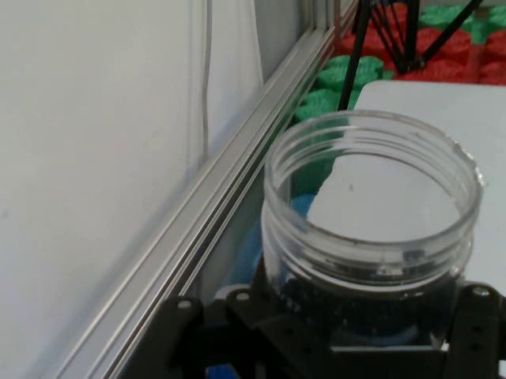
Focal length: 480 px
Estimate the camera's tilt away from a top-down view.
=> 53 degrees
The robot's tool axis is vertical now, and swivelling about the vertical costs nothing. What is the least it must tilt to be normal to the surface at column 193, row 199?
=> 0 degrees
